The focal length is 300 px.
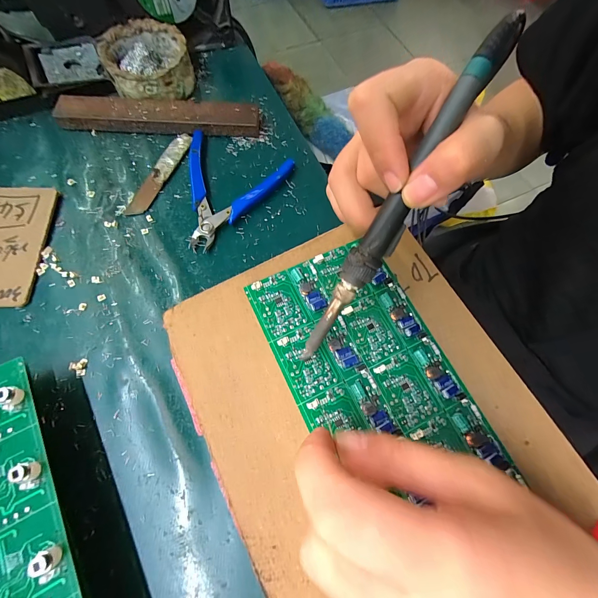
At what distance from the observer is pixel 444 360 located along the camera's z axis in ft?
0.670

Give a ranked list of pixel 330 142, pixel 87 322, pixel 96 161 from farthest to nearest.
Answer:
1. pixel 330 142
2. pixel 96 161
3. pixel 87 322

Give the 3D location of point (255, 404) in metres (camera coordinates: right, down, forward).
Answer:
(-0.029, 0.072, 0.203)

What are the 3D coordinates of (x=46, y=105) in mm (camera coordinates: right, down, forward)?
(-263, -202, 310)

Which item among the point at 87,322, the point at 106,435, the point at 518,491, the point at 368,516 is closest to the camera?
the point at 368,516

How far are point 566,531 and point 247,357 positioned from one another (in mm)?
174

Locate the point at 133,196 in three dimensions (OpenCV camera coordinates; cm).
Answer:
(-15.5, -9.5, 27.8)

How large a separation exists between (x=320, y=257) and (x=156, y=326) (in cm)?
14.0

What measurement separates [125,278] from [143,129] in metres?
0.163

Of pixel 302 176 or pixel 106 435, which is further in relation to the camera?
pixel 302 176

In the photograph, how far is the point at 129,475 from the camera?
0.199m

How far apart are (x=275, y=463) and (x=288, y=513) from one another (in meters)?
0.028

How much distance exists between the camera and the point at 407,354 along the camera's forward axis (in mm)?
205

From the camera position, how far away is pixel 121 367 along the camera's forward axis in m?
0.224

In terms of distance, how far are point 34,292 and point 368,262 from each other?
0.266 meters

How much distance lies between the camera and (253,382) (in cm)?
20.7

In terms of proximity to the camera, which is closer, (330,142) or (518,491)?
(518,491)

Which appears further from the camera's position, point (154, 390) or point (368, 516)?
point (154, 390)

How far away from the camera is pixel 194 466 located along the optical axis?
0.204 metres

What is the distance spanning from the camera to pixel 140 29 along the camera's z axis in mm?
318

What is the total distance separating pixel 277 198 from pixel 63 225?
7.60 inches

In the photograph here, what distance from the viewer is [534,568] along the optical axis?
0.086 meters

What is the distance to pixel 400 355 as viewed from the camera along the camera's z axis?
205 mm
